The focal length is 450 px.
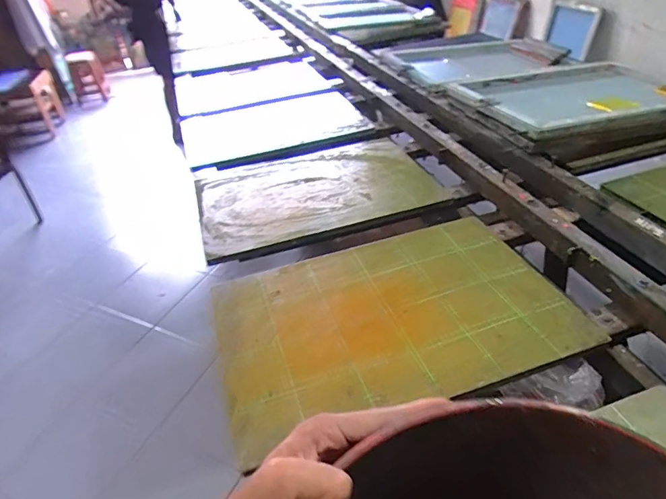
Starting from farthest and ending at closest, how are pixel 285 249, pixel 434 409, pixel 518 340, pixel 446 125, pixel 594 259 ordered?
1. pixel 446 125
2. pixel 285 249
3. pixel 594 259
4. pixel 518 340
5. pixel 434 409

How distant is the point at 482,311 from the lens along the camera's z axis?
0.79 meters

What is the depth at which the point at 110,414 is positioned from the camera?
80.95 inches

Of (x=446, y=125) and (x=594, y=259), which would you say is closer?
(x=594, y=259)

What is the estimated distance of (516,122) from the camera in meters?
1.16

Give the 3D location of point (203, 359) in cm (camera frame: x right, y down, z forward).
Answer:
(-56.8, 48.4, 199.1)

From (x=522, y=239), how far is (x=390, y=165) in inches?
16.51

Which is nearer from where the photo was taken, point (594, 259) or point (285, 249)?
point (594, 259)

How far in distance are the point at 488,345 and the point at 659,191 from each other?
64.1cm

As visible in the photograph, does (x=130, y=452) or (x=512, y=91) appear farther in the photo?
(x=130, y=452)

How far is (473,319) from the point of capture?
0.77 meters

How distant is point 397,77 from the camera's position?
6.035ft

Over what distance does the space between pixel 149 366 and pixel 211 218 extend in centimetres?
126.6

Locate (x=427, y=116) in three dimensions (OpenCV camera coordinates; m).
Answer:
(0.322, -0.457, 1.546)

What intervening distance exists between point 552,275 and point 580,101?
638 millimetres

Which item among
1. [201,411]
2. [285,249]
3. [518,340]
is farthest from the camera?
[201,411]

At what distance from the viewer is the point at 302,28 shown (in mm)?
2591

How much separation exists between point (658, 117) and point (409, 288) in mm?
862

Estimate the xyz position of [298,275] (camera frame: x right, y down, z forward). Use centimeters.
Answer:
(-6.8, 5.1, 89.6)

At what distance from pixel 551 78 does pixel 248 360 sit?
147.8 centimetres

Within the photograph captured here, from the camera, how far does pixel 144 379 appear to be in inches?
81.17

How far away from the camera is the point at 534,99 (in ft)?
4.83

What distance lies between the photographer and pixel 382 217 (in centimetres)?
106.4
